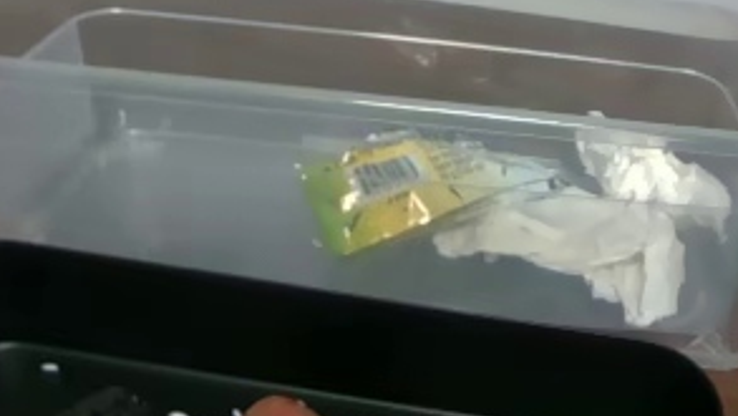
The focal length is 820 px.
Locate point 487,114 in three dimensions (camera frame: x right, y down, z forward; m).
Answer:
(0.039, -0.031, 0.268)

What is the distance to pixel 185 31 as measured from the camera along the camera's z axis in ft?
1.33

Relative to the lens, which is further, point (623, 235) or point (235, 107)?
point (623, 235)

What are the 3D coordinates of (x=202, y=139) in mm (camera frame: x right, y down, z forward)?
(-55, -24, 294)

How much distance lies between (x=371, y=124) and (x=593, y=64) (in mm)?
153

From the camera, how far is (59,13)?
37.9 cm

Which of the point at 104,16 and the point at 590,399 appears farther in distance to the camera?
the point at 104,16

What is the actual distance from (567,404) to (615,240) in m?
0.06

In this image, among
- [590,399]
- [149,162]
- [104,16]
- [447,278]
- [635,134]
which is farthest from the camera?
[104,16]

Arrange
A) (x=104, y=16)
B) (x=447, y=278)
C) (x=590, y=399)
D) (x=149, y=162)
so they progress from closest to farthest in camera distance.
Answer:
1. (x=590, y=399)
2. (x=149, y=162)
3. (x=447, y=278)
4. (x=104, y=16)

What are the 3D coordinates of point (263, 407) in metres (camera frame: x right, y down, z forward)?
(-0.031, 0.061, 0.267)

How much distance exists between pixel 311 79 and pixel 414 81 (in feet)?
0.17

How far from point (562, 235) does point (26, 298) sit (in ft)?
0.63

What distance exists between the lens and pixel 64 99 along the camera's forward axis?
11.43 inches

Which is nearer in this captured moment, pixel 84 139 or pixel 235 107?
pixel 235 107

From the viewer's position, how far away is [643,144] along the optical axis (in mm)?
265

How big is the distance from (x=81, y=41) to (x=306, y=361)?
193 millimetres

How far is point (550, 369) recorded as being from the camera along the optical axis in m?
0.28

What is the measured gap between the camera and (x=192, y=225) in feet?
1.06

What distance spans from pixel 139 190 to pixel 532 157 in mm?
142

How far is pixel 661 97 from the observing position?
0.38 meters

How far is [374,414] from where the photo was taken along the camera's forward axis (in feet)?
0.98

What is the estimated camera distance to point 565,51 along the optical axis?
382 mm
